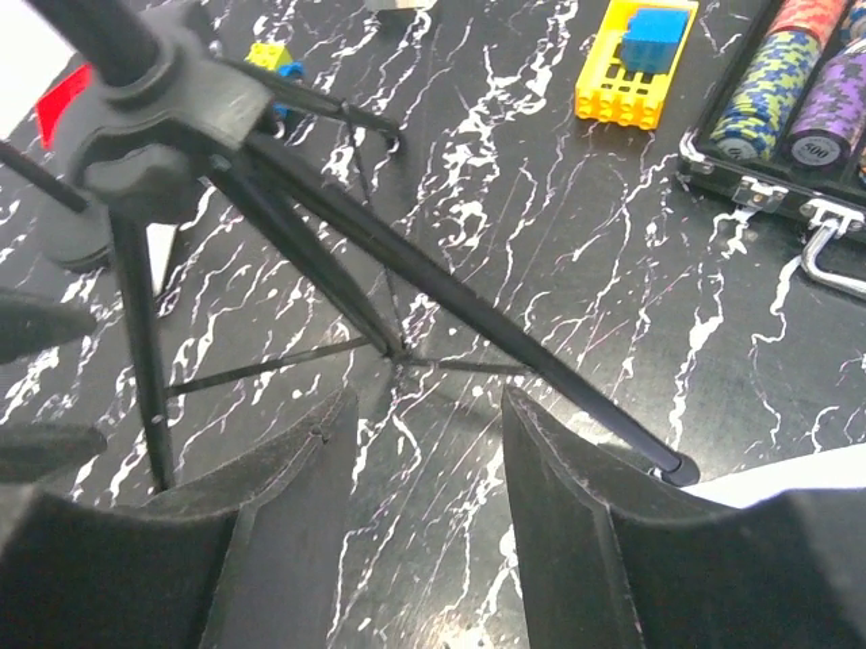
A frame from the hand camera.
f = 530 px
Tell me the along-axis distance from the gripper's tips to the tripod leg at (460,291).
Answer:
6.0 cm
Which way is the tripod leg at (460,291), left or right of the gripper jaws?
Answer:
right
